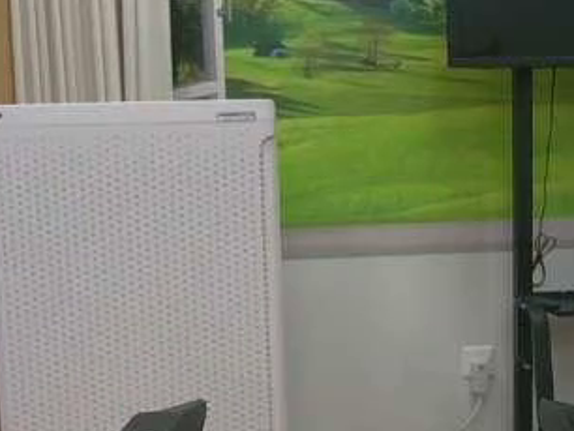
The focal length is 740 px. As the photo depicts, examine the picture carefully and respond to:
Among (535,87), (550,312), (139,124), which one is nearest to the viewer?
(139,124)

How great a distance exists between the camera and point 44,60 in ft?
5.89

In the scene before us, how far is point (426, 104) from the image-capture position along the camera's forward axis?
1938mm

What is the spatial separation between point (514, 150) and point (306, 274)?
2.045 feet

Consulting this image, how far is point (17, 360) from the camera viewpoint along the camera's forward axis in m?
1.46

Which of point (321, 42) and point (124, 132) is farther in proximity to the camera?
point (321, 42)

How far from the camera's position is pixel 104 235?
1438 mm

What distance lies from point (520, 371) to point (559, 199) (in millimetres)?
474

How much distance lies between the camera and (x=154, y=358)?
1451mm

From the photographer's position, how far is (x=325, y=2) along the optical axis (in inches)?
75.99

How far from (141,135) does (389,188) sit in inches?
29.94

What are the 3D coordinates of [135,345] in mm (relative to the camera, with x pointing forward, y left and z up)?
(1450, 291, -254)

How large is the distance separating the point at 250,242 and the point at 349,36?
2.469ft

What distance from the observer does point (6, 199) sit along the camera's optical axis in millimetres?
1436

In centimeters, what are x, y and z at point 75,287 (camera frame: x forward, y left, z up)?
(144.5, 40.2, -14.0)

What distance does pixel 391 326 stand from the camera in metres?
1.97

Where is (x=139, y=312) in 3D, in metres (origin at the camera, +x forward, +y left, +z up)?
(1.446, 0.282, -0.188)

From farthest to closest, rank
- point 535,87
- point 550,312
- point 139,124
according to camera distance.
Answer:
1. point 535,87
2. point 550,312
3. point 139,124

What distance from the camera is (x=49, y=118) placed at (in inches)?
56.17

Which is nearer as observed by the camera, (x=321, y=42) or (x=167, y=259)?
(x=167, y=259)

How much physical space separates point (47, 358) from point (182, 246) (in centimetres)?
34.2

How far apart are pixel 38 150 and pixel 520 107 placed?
111.1 cm

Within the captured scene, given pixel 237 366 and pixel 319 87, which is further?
pixel 319 87
